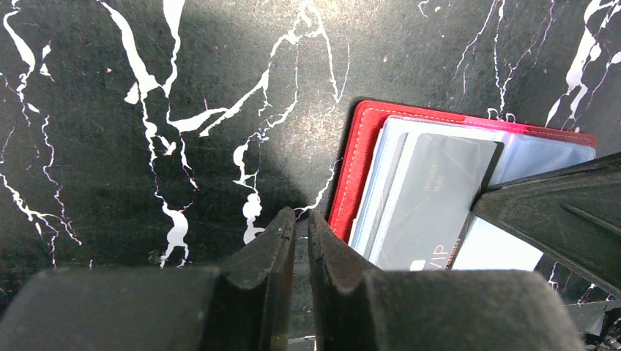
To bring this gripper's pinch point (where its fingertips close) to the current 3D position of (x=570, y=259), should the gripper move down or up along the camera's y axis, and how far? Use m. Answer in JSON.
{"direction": "down", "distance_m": 0.018}

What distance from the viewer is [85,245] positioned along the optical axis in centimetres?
13.2

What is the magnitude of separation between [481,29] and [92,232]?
7.47 inches

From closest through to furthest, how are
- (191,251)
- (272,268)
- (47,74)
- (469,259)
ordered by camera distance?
(272,268) → (47,74) → (191,251) → (469,259)

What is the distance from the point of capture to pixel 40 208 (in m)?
0.121

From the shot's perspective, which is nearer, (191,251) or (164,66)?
(164,66)

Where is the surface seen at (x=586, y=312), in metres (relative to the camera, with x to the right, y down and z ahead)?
(0.252, 0.120, 0.280)

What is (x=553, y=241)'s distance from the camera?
14.4 cm

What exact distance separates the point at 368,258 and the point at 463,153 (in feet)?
0.228

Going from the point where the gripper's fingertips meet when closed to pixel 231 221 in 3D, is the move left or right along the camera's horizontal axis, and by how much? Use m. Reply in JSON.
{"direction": "left", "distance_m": 0.031}

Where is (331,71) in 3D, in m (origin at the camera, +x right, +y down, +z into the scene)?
(0.011, -0.044, 0.130)

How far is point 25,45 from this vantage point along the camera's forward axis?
0.327 feet

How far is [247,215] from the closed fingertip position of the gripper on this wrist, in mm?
24

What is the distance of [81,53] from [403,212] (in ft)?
0.477

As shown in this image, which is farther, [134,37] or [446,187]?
[446,187]

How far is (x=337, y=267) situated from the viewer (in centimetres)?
8.0

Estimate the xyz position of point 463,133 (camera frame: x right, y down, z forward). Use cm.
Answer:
(7.6, -2.1, 15.0)

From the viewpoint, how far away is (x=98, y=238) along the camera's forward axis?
5.19 inches

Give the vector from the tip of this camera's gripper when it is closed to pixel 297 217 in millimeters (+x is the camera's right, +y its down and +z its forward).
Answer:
(-1, 1, 5)

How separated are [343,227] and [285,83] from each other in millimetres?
74

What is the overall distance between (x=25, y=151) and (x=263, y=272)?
0.102 meters

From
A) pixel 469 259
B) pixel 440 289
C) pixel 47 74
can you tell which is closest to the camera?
pixel 440 289

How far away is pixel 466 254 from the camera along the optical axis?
0.602 feet

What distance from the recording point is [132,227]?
13.4 centimetres

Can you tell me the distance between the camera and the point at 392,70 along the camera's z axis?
0.449ft

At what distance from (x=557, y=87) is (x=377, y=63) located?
0.354 feet

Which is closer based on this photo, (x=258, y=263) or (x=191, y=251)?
(x=258, y=263)
